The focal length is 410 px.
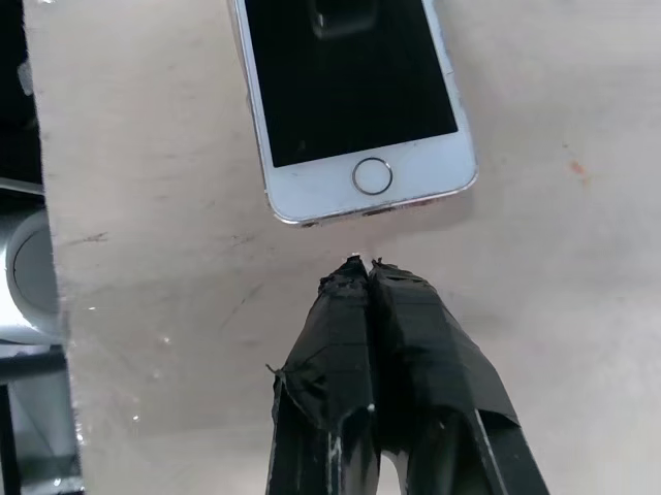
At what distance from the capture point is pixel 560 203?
12.3 centimetres

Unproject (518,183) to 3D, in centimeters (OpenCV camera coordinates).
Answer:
(5.9, -1.9, 12.3)

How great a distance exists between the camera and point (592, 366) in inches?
4.62

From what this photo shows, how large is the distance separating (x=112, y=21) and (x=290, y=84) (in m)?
0.07

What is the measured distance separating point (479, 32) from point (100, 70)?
0.399ft

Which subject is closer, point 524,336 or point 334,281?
point 334,281

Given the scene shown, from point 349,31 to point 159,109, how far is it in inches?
2.50

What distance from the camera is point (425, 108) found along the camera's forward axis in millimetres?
112

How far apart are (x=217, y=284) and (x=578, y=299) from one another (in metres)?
0.11

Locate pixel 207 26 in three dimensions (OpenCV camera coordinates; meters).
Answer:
(-0.038, -0.070, 0.129)

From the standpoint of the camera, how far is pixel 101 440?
12.0cm

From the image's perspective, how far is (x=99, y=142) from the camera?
129mm

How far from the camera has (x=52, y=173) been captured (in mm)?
127

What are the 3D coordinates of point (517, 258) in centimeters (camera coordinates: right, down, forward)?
(5.7, 0.4, 12.1)

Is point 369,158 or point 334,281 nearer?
point 334,281

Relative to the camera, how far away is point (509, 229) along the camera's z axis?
4.79 inches

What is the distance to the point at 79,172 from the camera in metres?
0.13

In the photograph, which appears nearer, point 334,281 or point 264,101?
point 334,281

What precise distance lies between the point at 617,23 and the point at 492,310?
10.0 centimetres

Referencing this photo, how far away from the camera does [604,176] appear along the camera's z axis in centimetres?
12.3

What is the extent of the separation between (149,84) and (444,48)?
92mm
